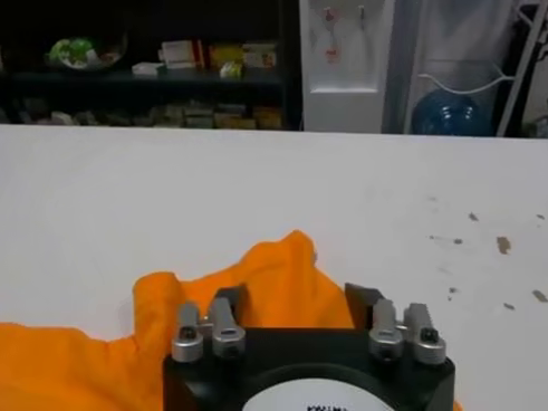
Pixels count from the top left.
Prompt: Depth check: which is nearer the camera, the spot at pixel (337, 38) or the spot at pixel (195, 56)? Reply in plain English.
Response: The spot at pixel (337, 38) is the nearer one.

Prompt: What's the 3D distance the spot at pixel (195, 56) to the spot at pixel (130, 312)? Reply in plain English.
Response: roughly 1.59 m

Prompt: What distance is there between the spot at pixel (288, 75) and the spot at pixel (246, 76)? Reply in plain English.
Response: ~0.17 m

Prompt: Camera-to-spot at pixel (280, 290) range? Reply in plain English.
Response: 0.24 m, roughly.

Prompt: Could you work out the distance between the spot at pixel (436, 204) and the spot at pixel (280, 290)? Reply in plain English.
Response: Somewhere around 0.14 m.

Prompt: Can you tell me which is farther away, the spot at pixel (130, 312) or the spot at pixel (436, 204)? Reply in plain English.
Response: The spot at pixel (436, 204), by depth.

